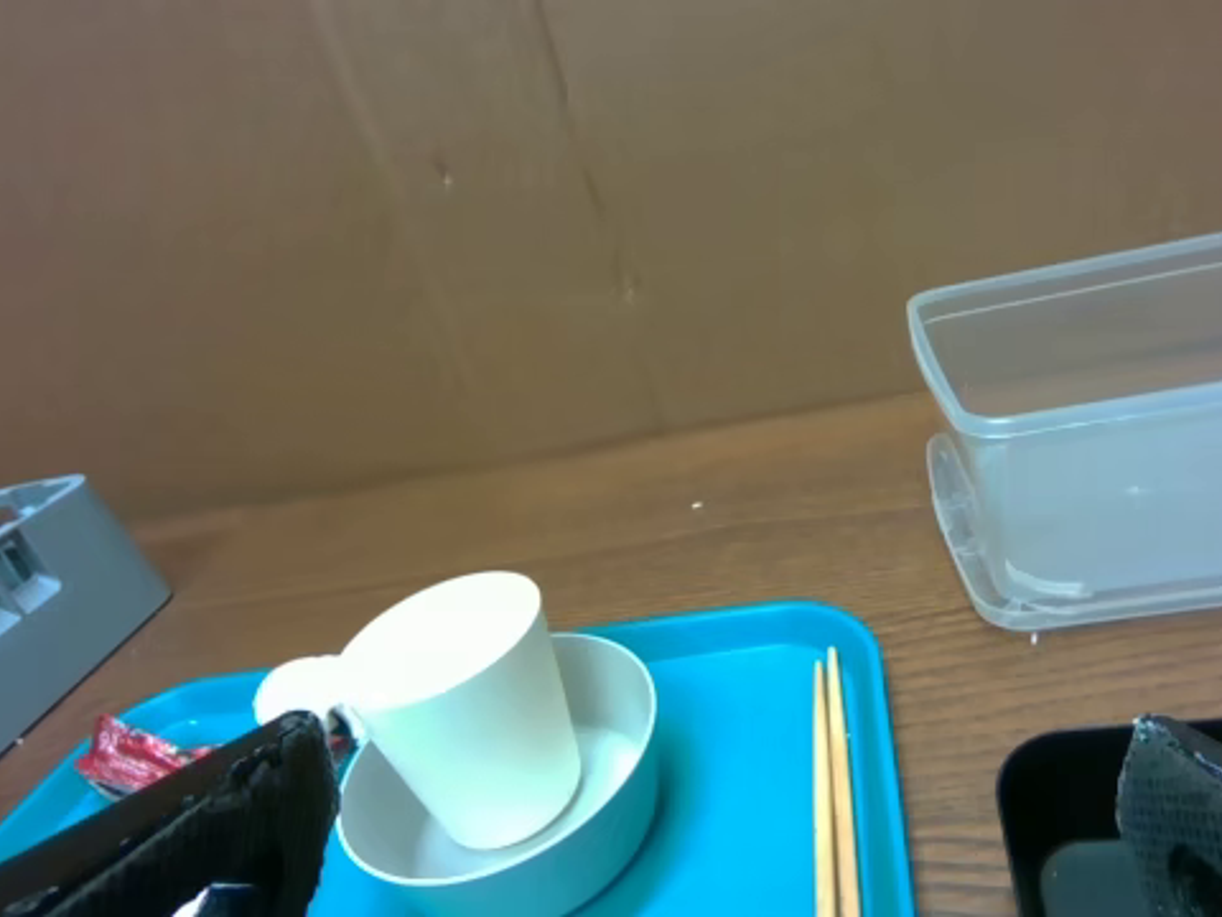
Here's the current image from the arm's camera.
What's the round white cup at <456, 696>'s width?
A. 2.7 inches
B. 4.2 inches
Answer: A. 2.7 inches
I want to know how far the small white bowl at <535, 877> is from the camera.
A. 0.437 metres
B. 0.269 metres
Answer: B. 0.269 metres
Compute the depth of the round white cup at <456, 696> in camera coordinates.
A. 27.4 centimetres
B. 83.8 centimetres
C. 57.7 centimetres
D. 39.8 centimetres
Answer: A. 27.4 centimetres
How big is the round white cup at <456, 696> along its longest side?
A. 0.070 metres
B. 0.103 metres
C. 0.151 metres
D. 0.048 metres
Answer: B. 0.103 metres
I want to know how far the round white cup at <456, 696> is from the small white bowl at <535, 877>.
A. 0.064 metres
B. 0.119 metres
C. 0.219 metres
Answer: A. 0.064 metres
